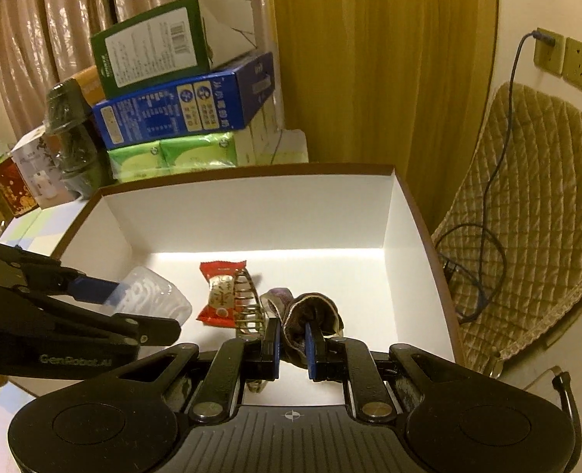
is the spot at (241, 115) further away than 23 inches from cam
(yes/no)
no
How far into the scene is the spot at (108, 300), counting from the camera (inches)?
Seen from the camera, the spot at (108, 300) lies at a depth of 7.2 inches.
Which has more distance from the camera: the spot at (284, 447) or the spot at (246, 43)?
Of the two, the spot at (246, 43) and the spot at (284, 447), the farther is the spot at (246, 43).
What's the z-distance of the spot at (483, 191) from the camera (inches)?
The estimated depth of the spot at (483, 191) from the camera is 20.9 inches.
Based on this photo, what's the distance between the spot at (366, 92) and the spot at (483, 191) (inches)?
The direct distance between the spot at (366, 92) and the spot at (483, 191) works out to 13.2 inches.
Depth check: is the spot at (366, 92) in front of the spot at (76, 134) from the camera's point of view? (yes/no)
no
